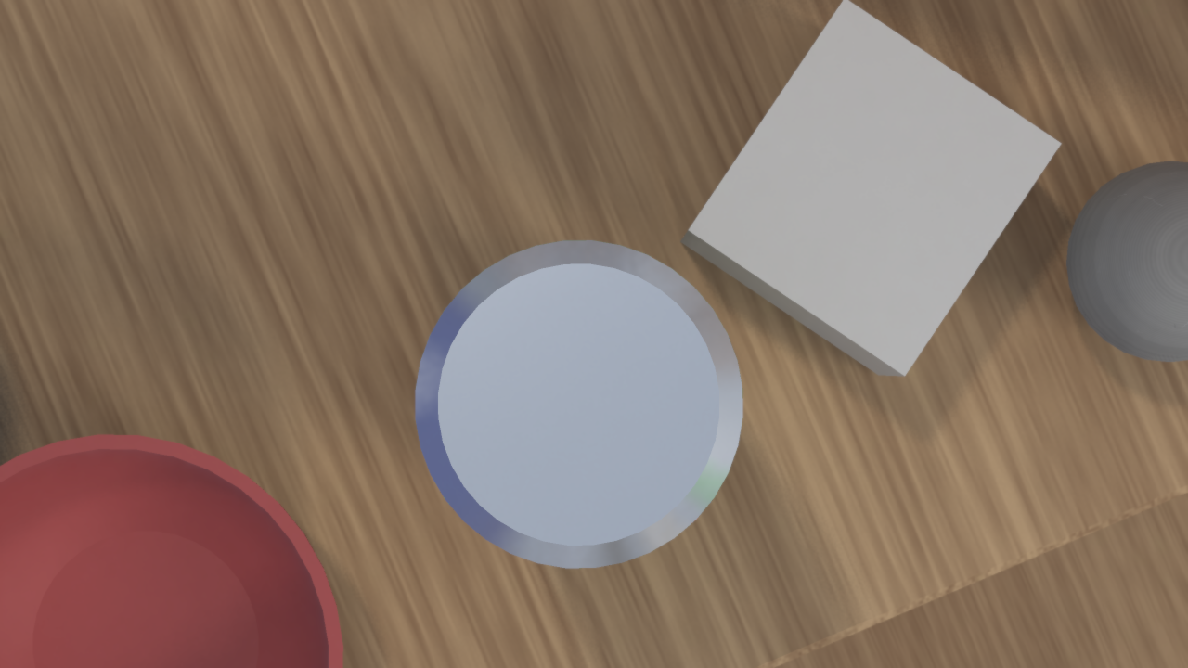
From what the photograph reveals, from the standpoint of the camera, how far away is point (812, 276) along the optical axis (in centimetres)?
42.6

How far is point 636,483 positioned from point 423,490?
0.142 meters

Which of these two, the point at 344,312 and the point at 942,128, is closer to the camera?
the point at 942,128

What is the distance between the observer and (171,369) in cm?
46.6

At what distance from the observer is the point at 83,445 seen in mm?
432

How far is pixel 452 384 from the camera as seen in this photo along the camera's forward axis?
13.07 inches

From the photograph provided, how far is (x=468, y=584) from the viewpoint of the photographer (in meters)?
0.465

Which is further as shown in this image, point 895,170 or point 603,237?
point 603,237

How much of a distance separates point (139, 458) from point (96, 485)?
16 millimetres

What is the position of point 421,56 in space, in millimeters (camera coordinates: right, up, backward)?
(-39, 62, -467)

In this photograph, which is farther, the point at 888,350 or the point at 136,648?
the point at 136,648

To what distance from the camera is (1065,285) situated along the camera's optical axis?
46.6 centimetres

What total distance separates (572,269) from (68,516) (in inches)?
6.85

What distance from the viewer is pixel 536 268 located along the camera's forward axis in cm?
33.3

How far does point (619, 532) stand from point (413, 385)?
143 mm

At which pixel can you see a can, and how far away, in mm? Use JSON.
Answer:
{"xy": [578, 404], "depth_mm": 332}

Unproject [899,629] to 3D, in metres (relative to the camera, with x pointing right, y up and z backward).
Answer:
(0.165, -0.159, -1.123)

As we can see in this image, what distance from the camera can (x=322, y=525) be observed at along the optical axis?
18.33 inches
